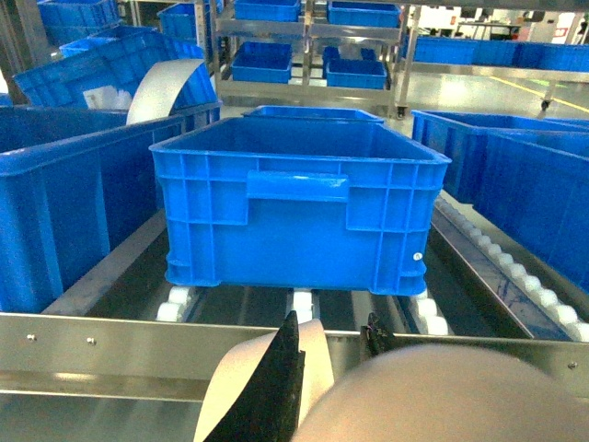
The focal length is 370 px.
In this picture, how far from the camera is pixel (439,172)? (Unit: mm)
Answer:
~378 mm
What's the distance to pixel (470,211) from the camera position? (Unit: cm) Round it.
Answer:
~101 cm
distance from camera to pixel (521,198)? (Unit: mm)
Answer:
~625 mm
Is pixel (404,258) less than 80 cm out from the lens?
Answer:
yes
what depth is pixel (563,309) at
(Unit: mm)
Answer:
~437 mm
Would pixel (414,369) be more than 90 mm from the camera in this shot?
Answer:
no
